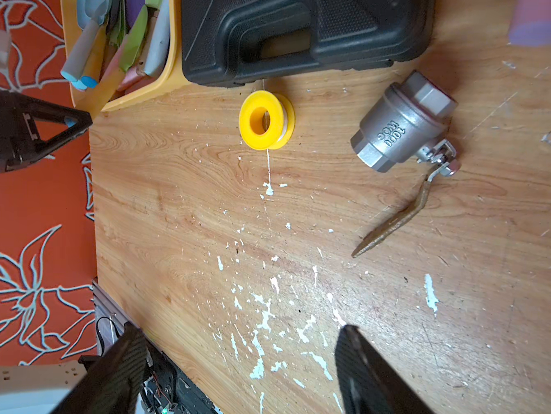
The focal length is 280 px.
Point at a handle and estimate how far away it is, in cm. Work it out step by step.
Position in the image: (76, 59)
Endpoints: (68, 80), (95, 21)
Apparent size = √((95 - 68)² + (80 - 21)²) = 65 px
Real size ≈ 11.3 cm
Depth = focal length · real size / apparent size = 280 · 11.3 / 65 = 48.7 cm
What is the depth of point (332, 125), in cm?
26.6
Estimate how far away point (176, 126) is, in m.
0.440
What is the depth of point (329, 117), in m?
0.268
